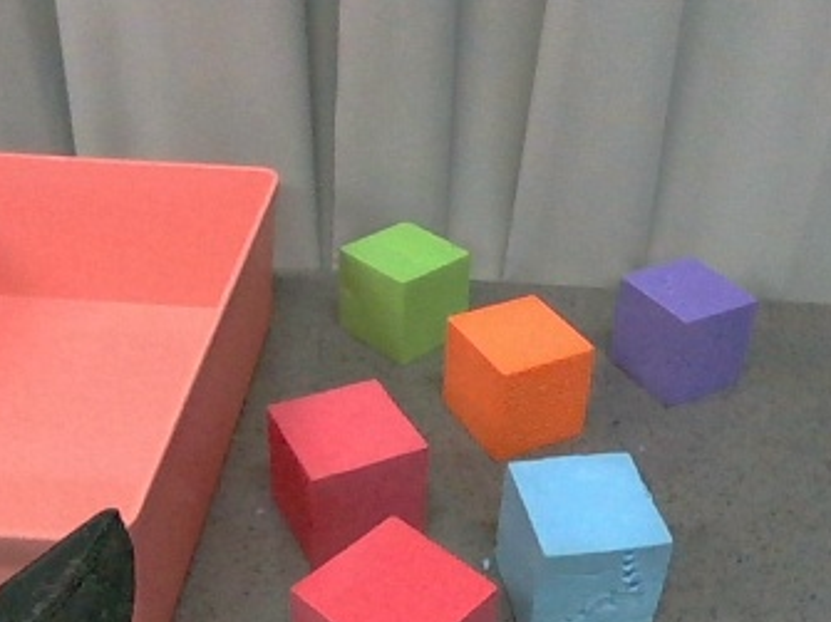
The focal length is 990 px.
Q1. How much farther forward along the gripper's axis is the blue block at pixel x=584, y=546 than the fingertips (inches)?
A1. 9.7 inches.

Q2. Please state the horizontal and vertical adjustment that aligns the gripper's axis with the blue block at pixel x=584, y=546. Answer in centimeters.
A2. Right: 4.9 centimeters / down: 20.4 centimeters.

